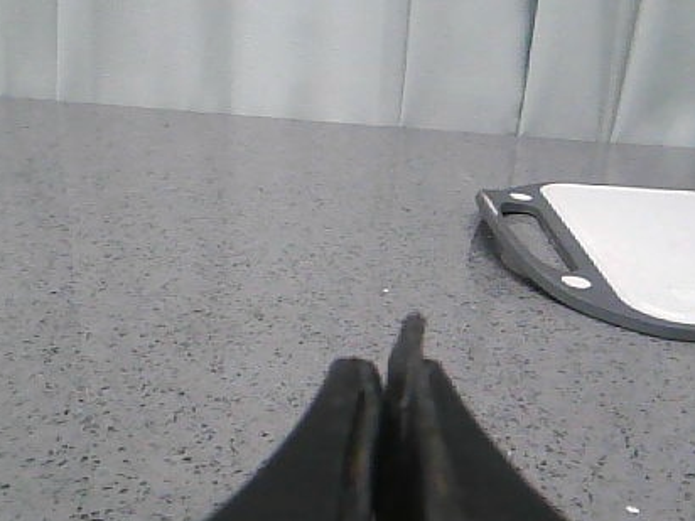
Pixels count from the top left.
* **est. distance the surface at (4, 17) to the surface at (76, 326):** 48.2 centimetres
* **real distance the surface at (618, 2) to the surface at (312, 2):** 27.9 centimetres
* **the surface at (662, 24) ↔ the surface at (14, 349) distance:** 64.1 centimetres
